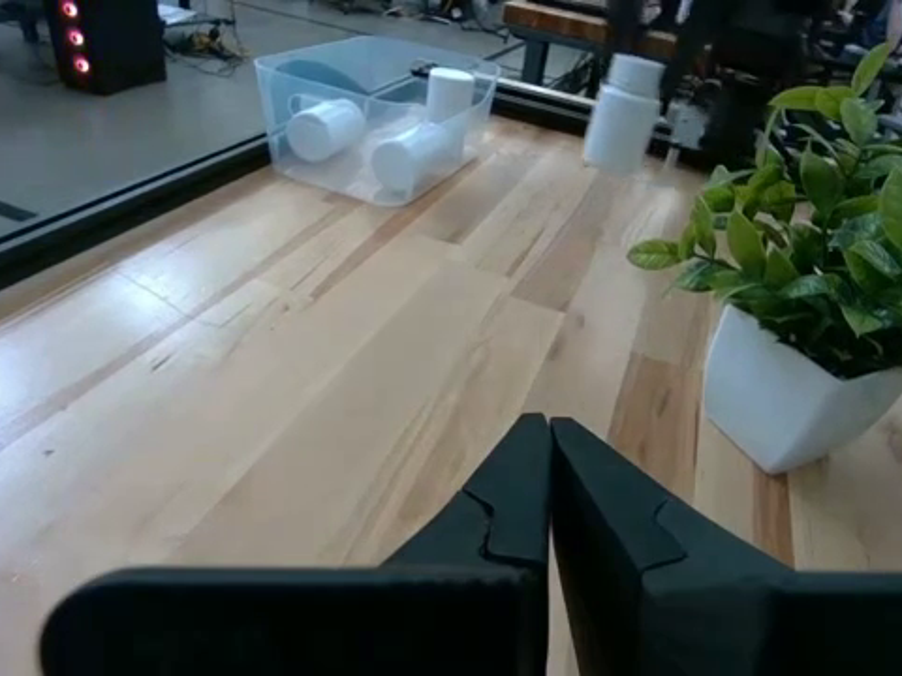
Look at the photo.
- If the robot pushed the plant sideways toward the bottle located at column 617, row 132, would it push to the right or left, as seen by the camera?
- Left
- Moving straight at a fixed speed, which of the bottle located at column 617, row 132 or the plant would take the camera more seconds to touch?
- The bottle
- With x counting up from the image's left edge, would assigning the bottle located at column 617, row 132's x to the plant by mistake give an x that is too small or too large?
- Too small
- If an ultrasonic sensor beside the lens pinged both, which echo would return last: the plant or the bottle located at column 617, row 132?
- The bottle
